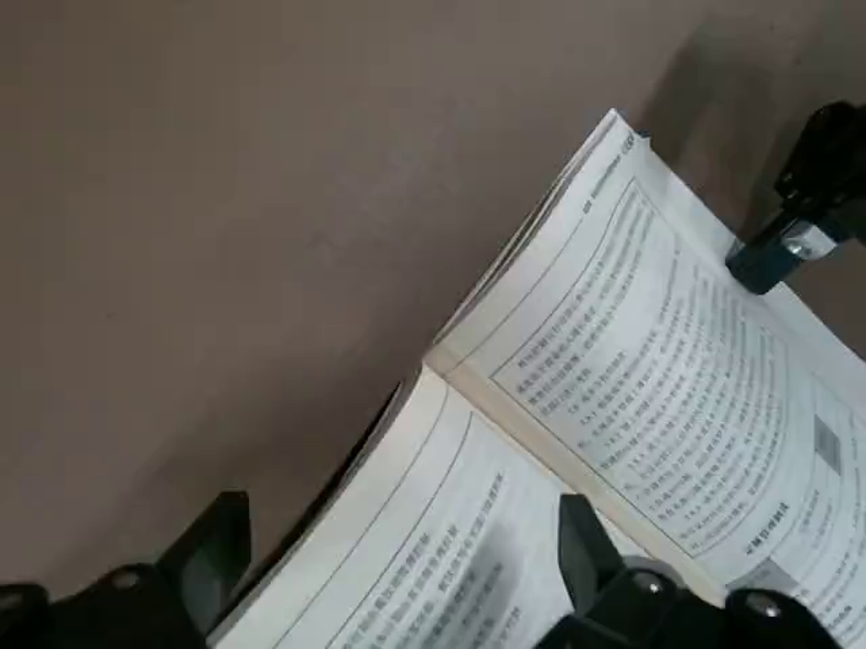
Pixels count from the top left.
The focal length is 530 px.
Which way should the end effector shift to line up with the text page at (x=698, y=395), left or right?
A: right B: left
Answer:
A: right
Which way should the end effector shift to line up with the book, left or right?
A: left B: right
Answer:
B: right
fingertips to the book, forward component along the tool axis only?
A: 1.0 inches B: 2.0 inches C: 1.4 inches D: 0.7 inches
Answer:
B: 2.0 inches
